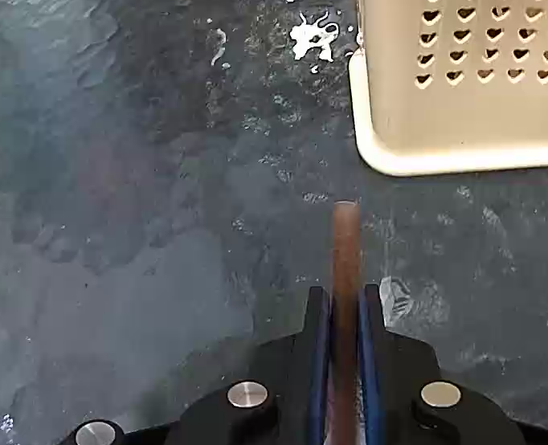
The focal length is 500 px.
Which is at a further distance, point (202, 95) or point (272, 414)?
point (202, 95)

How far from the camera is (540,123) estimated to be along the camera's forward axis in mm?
133

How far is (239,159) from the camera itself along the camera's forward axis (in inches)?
6.66

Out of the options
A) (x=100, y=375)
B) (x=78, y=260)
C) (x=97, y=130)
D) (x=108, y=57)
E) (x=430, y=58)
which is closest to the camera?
(x=430, y=58)

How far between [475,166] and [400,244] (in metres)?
0.036

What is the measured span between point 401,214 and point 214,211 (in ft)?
0.195

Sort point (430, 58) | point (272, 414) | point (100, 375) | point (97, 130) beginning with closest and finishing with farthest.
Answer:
point (272, 414) → point (430, 58) → point (100, 375) → point (97, 130)

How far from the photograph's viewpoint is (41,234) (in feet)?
0.542

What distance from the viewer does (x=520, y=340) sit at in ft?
0.397

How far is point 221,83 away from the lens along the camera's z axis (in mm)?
191

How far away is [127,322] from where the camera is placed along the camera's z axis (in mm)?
144

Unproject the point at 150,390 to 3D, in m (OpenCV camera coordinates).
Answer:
(-0.036, 0.048, 0.132)

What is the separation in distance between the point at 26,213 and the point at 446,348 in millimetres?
152

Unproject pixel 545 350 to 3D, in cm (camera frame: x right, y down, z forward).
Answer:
(7.3, 3.7, 11.8)

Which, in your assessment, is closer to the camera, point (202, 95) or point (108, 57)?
point (202, 95)

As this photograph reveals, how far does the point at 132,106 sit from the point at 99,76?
1.23 inches

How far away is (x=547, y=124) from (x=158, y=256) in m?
0.129

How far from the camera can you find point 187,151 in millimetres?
174

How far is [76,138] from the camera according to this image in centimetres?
18.7

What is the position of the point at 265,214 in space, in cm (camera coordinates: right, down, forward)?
(-0.3, -0.2, 15.6)

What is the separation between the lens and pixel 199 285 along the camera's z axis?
0.147 m

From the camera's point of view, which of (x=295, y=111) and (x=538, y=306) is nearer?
(x=538, y=306)

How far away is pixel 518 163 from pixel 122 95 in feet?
0.513
